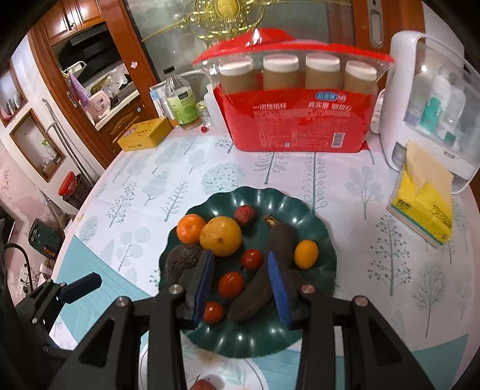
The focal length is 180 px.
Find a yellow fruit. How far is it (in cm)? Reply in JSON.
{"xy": [220, 236], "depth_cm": 22.1}
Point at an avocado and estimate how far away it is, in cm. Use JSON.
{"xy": [184, 256], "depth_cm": 20.5}
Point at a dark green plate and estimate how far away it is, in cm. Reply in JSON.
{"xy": [260, 336], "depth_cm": 17.8}
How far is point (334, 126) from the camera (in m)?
0.269
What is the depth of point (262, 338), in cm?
17.6
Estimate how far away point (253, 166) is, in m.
0.350
